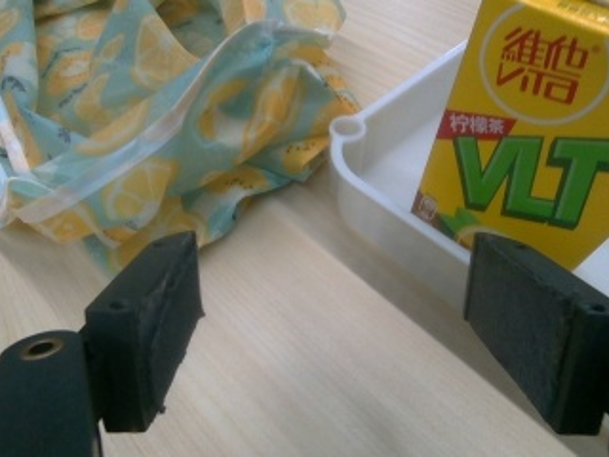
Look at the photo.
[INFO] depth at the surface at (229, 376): 15.9 cm
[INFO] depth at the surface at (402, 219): 15.6 cm
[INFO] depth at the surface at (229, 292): 17.9 cm
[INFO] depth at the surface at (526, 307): 8.1 cm
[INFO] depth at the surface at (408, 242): 16.4 cm
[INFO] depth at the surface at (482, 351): 16.5 cm
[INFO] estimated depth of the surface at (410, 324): 17.2 cm
